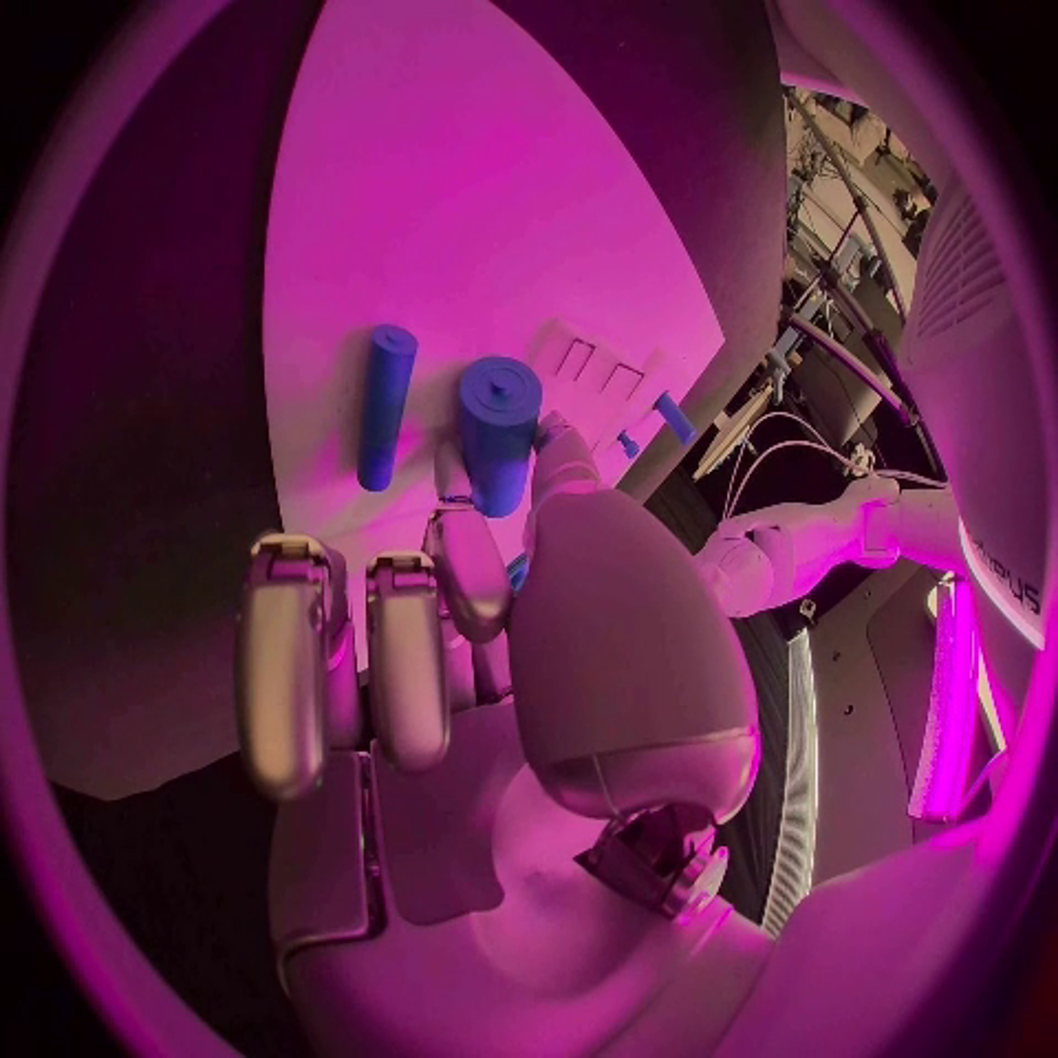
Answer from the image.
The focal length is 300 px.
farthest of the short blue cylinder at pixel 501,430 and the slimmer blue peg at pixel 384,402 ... short blue cylinder
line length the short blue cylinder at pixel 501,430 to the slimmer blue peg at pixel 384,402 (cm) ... 4
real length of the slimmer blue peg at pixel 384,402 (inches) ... 2
